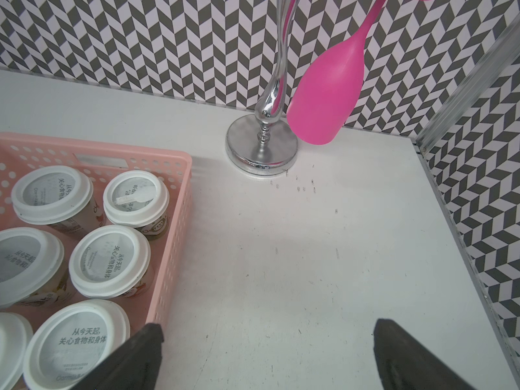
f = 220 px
Please estimate the fingertips' distance from the chrome stand at 261,140. Give it in centimetres.
Answer: approx. 37.2 centimeters
